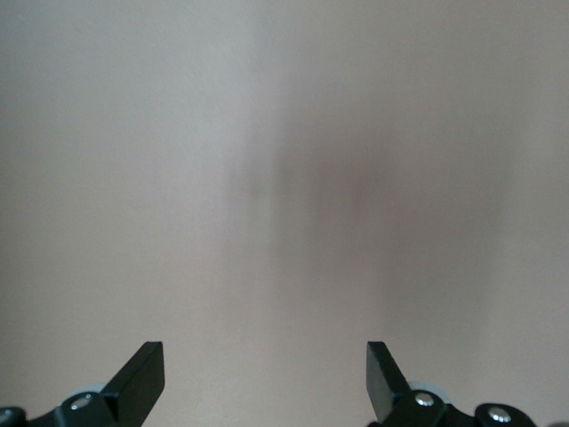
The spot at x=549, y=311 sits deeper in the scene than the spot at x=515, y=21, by 6 cm.
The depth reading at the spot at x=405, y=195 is 34 cm.
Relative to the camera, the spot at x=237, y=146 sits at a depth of 32 cm.
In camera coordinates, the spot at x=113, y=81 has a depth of 31 cm.
